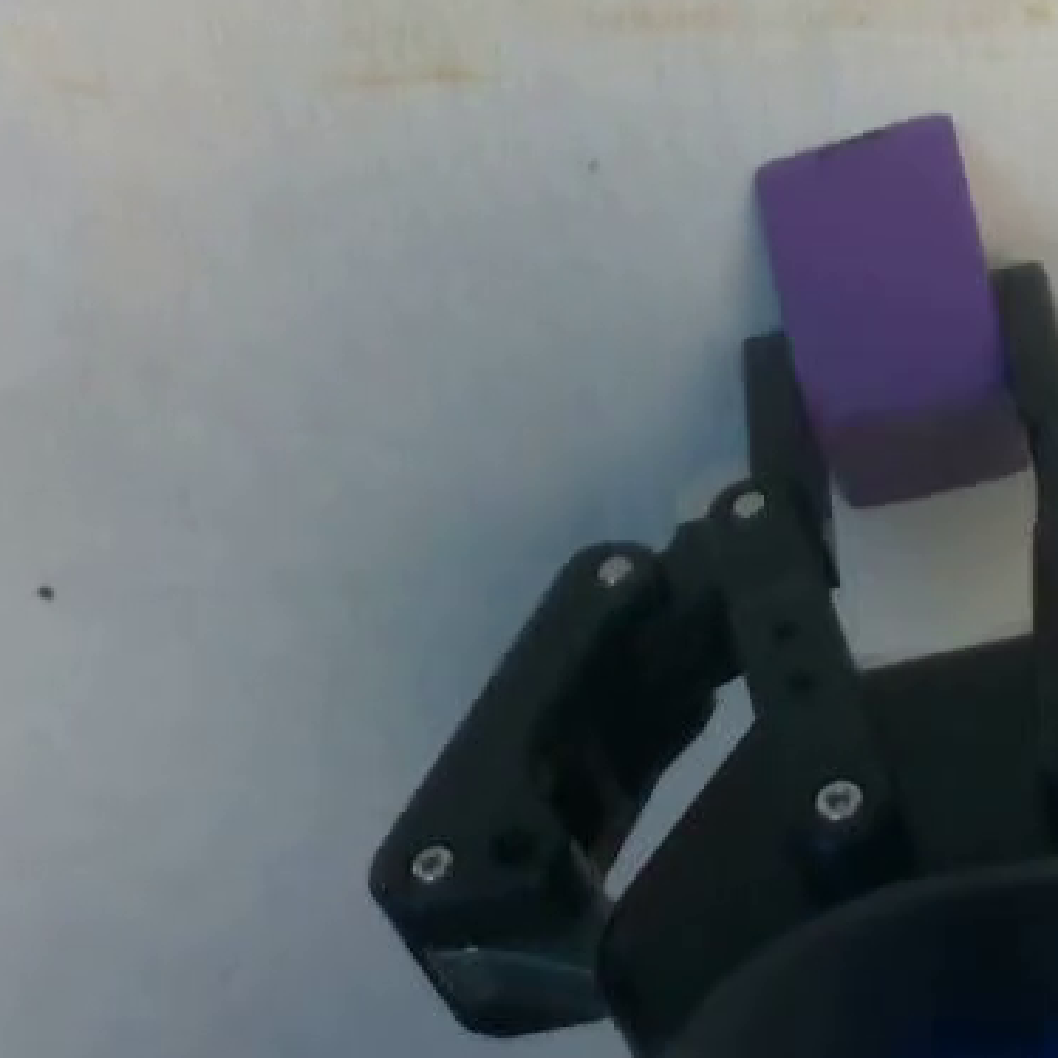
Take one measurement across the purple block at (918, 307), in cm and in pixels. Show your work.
True size ≈ 2.7 cm
Edge pixels: (791, 337), (990, 291)
Apparent size = sqrt((990 - 791)^2 + (337 - 291)^2) = 204 px
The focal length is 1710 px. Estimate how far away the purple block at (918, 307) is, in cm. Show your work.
Depth = focal length * true size / apparent size = 1710 * 2.7 / 204 = 22.6 cm
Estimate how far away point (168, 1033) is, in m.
0.356
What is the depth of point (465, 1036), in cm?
34.9
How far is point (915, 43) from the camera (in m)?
0.234
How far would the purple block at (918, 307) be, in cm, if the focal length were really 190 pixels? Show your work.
Depth = focal length * true size / apparent size = 190 * 2.7 / 204 = 2.5 cm
